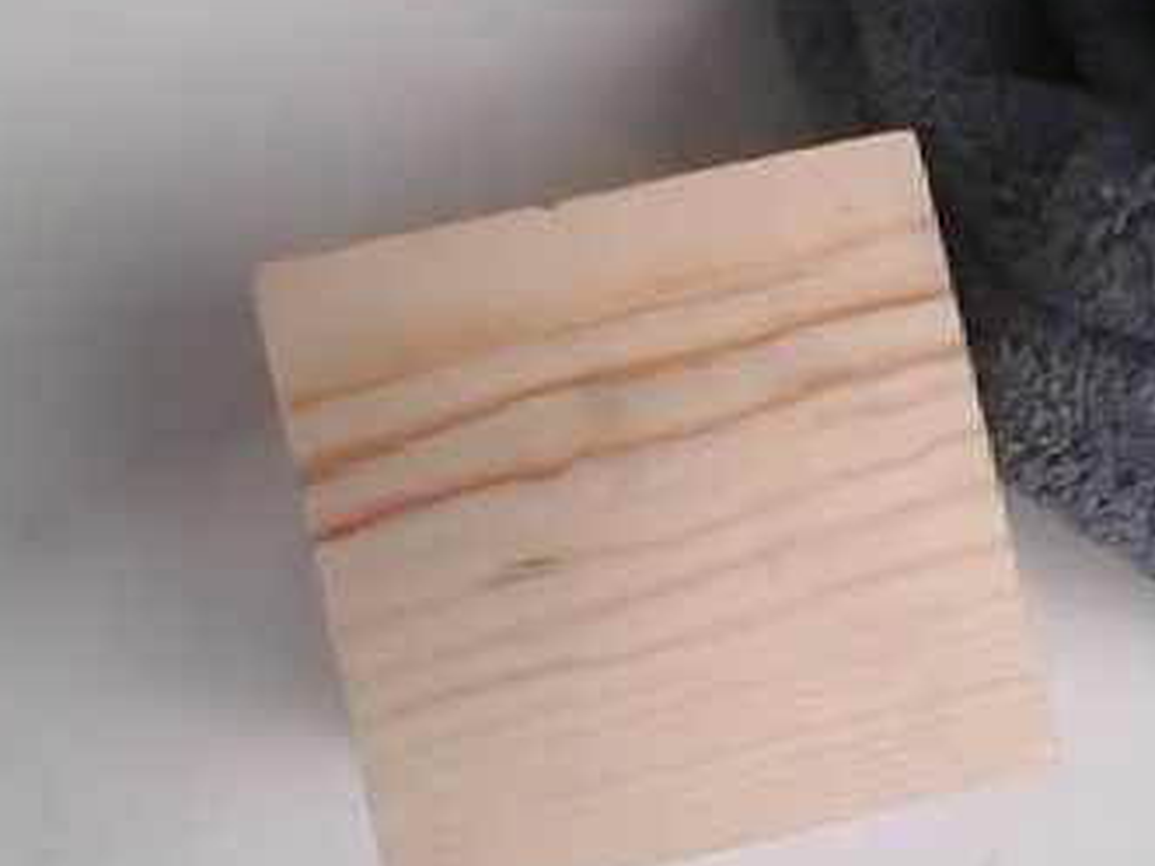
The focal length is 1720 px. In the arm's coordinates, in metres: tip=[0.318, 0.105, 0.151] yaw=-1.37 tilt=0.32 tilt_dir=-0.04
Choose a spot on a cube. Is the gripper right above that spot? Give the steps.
Cube: pixel (650, 518)
Going straight down, the gripper lands at: (575, 604)
Error right in the picture ~ 0.009 m
Error up in the picture ~ 0.009 m
Picture right, in the arm's axes = (cos(yaw), sin(yaw)) = (cos(-1.37), sin(-1.37)) = (0.199, -0.980)
Picture up, in the arm's axes = (-sin(yaw), cos(yaw)) = (0.980, 0.199)
Move = error right * picture right + error up * picture up = 0.009 * (0.199, -0.980) + 0.009 * (0.980, 0.199) = (0.011, -0.007) m
Target = tip + move = (0.318, 0.105) + (0.011, -0.007) = (0.329, 0.098) m
Distance to move = sqrt(0.011**2 + (-0.007)**2) = 0.013 m
Lined up (within 0.02 m)? 0.013 < 0.02, so yes
